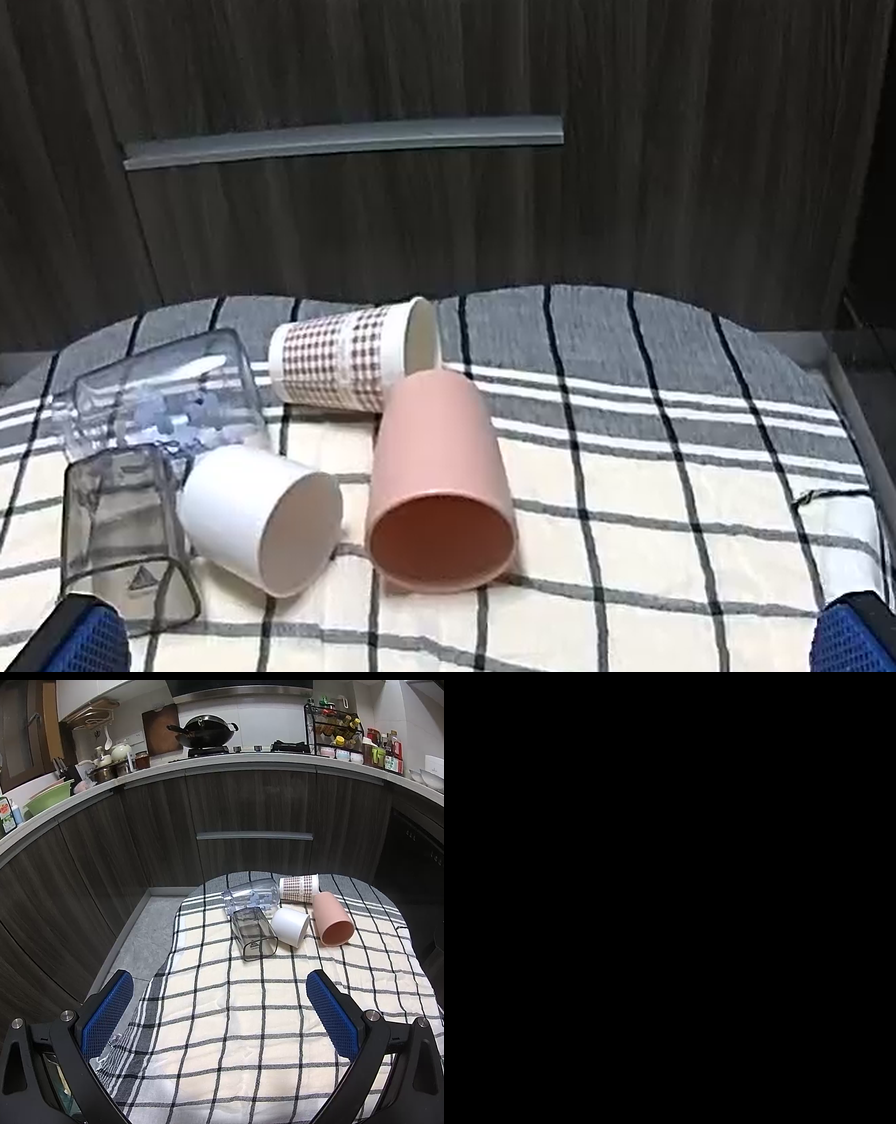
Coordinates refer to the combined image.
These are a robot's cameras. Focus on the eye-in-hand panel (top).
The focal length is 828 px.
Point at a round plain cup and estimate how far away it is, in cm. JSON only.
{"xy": [264, 520], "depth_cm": 38.1}
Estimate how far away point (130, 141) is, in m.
1.034
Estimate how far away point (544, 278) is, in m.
1.158
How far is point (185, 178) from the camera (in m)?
1.068
